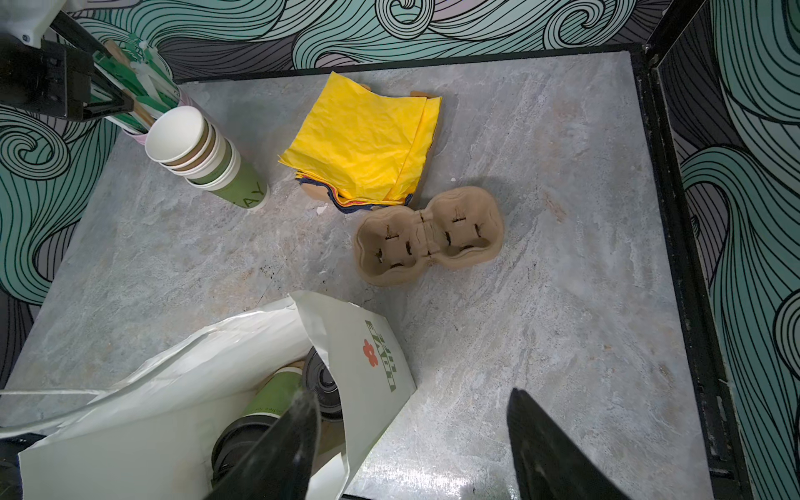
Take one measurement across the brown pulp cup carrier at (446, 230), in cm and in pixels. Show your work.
Real span ≈ 21.7 cm
Edge pixels: (355, 254), (501, 217)
Span in the image = √((501 − 355)² + (254 − 217)²) = 151 px
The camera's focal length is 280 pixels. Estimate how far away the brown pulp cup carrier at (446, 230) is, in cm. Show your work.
Depth = focal length × real span ÷ span in the image = 280 × 21.7 ÷ 151 = 40.2 cm
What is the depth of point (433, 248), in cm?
41.2
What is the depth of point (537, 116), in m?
0.524
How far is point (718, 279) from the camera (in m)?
0.405
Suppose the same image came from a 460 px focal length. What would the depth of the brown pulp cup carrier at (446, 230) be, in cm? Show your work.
Depth = focal length × real span ÷ span in the image = 460 × 21.7 ÷ 151 = 66.1 cm
